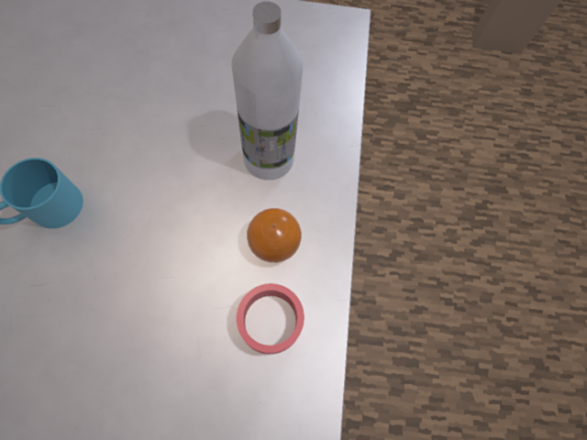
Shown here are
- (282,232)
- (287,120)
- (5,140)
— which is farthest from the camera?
(5,140)

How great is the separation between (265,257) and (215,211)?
13.4 cm

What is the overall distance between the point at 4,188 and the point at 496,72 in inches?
71.53

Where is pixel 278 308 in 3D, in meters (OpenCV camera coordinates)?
(-0.023, 0.135, 0.641)

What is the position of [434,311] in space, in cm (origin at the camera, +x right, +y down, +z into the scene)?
(46.9, 30.4, 139.8)

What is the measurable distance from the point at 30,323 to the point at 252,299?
32.8cm

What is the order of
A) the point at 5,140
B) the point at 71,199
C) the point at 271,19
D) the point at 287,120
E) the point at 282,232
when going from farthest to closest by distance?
the point at 5,140 > the point at 71,199 > the point at 282,232 > the point at 287,120 > the point at 271,19

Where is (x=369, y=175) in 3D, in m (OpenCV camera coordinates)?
(0.282, -0.166, 1.566)

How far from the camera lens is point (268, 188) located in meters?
0.711

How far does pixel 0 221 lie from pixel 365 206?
1136 millimetres

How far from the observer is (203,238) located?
0.674 meters

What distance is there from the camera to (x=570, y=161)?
1631mm

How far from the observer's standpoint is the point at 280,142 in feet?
1.999

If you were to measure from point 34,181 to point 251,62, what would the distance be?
1.388 ft

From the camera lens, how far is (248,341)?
0.575 meters

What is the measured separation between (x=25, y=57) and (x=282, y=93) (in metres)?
0.578

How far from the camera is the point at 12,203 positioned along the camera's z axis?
615mm

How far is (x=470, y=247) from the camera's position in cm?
148.4

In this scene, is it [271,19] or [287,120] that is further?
[287,120]

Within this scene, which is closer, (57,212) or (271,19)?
(271,19)

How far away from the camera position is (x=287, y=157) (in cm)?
66.7

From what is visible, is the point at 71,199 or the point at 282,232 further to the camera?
the point at 71,199

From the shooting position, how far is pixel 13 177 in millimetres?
624
